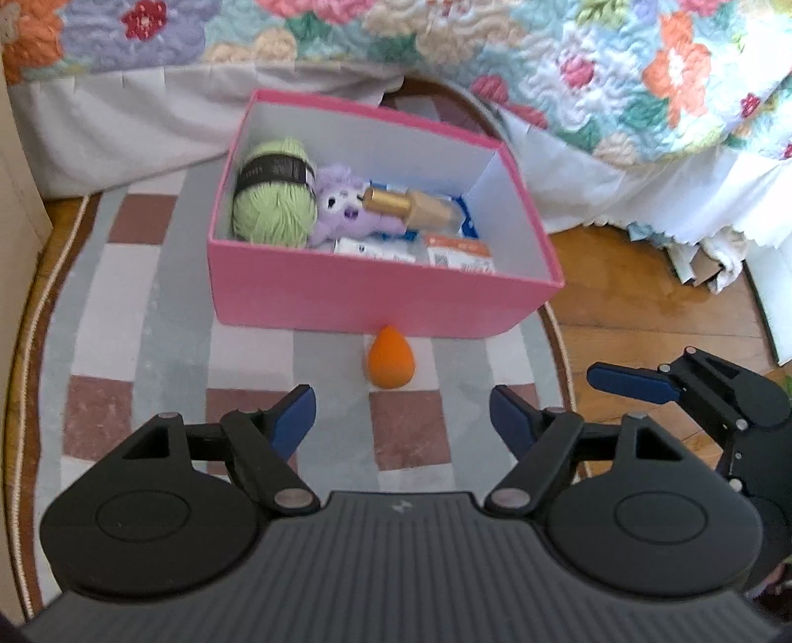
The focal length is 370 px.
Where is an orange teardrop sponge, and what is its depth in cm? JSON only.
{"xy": [389, 359], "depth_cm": 29.2}
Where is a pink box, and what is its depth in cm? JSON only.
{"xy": [375, 296], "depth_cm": 27.4}
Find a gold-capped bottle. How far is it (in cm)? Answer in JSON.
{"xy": [410, 208], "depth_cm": 36.4}
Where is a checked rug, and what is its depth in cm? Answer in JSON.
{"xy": [148, 346], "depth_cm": 25.0}
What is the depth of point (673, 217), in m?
0.530
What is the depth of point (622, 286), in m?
0.557
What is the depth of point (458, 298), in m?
0.291
